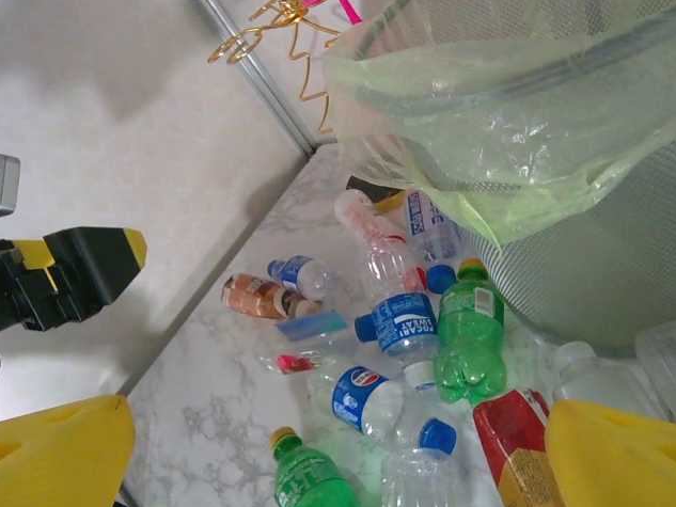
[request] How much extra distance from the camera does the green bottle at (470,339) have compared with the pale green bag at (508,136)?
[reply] 18.8 cm
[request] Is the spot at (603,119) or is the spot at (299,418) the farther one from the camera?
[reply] the spot at (299,418)
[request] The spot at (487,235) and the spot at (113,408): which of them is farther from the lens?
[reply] the spot at (487,235)
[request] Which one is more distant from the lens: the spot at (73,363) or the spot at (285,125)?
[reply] the spot at (285,125)
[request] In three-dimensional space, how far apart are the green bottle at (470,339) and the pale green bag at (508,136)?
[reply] 23.0 cm
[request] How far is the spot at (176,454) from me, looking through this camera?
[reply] 54.6 cm
